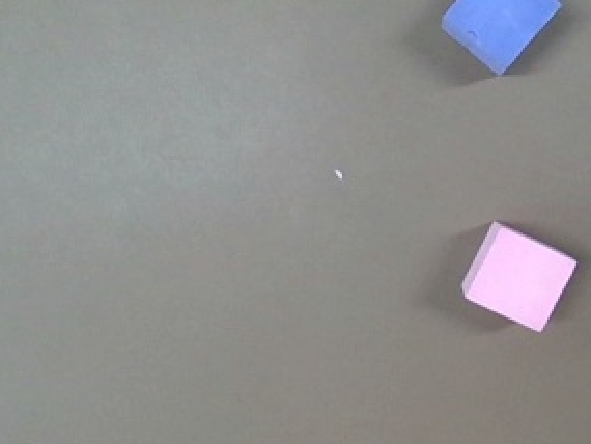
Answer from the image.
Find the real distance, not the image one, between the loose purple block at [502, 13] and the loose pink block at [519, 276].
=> 189 mm
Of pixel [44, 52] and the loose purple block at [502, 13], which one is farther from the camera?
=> pixel [44, 52]
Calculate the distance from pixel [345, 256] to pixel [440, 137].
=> 123 mm
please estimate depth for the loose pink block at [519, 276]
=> 578 mm
